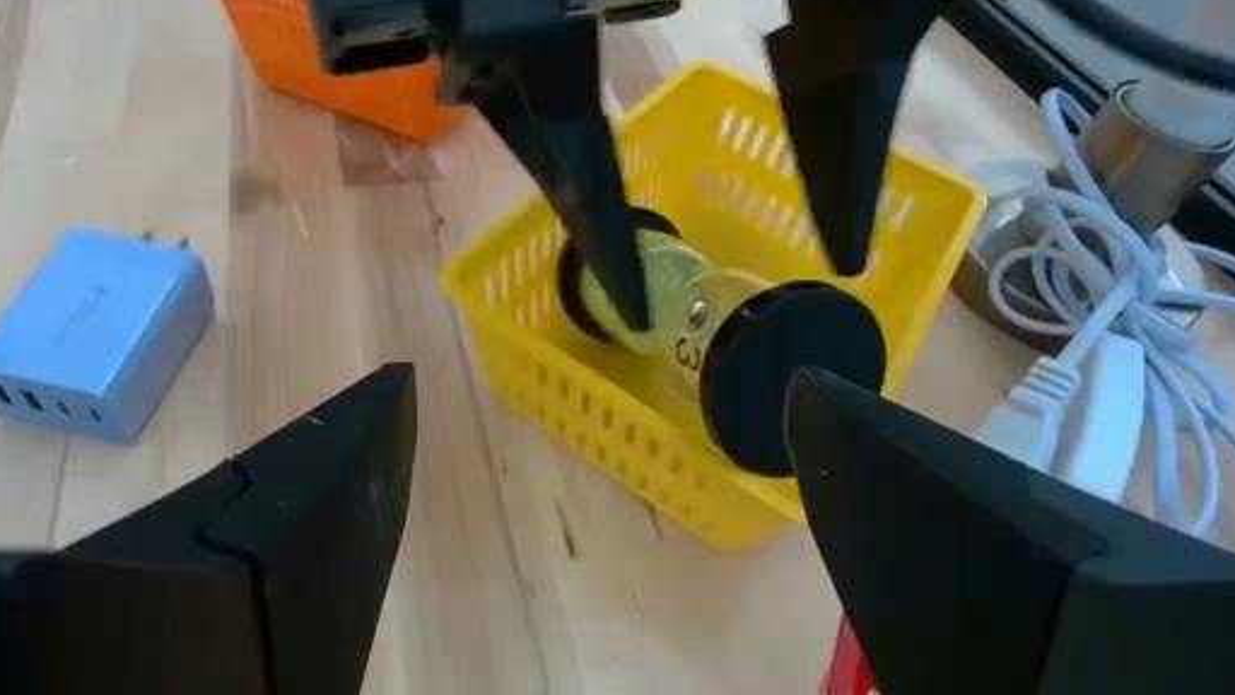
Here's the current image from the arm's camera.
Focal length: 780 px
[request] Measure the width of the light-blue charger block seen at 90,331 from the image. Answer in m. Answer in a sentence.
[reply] The real width of the light-blue charger block seen at 90,331 is roughly 0.050 meters.
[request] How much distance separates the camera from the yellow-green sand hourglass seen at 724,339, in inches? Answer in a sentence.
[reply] Measured from the camera, the yellow-green sand hourglass seen at 724,339 is 6.8 inches away.
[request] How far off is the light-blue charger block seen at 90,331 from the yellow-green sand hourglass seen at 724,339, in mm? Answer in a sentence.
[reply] Going straight from the yellow-green sand hourglass seen at 724,339 to the light-blue charger block seen at 90,331 covers 175 millimeters.
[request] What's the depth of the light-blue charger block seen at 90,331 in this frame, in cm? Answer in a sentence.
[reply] From where the picture was taken, the light-blue charger block seen at 90,331 is about 22.2 centimeters away.
